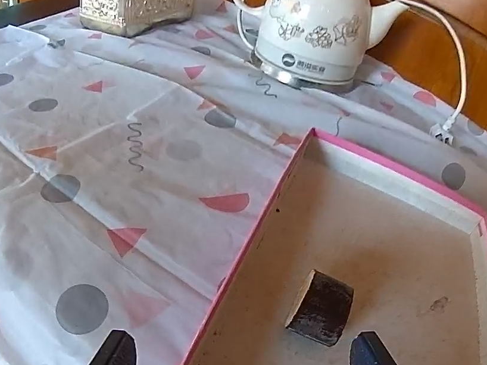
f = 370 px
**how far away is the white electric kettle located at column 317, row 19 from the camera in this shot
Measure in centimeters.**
38.5 centimeters

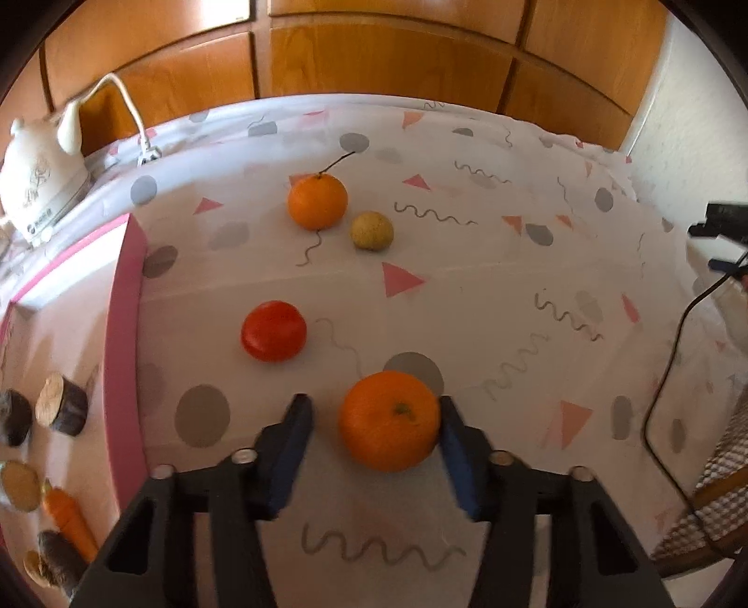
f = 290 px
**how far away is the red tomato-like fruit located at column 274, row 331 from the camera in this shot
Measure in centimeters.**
12.3 centimeters

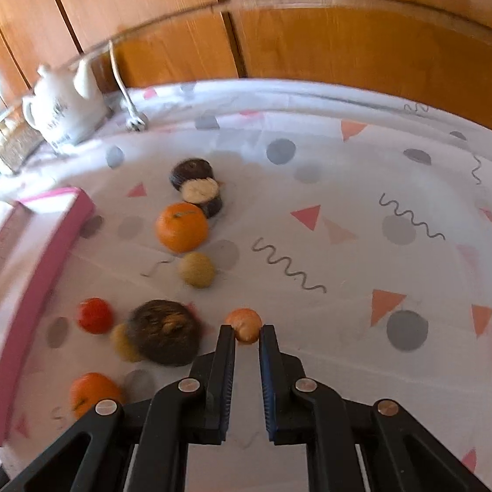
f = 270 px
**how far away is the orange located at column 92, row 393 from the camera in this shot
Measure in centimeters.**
13.4 centimeters

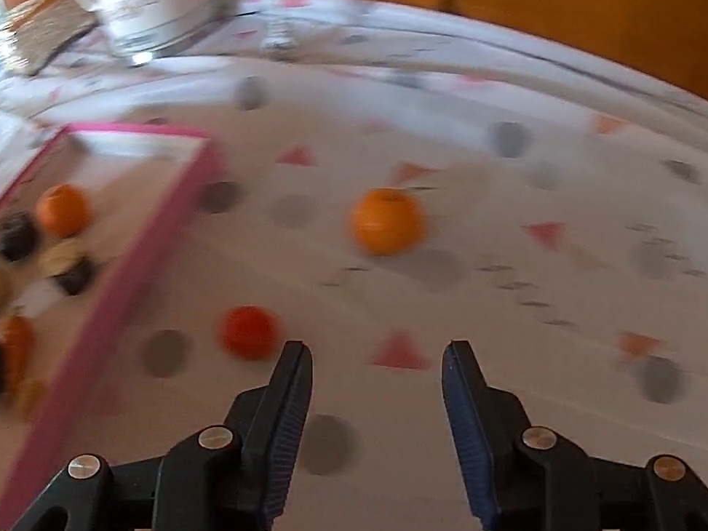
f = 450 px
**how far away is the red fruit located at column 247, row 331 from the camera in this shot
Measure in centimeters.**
22.0 centimeters

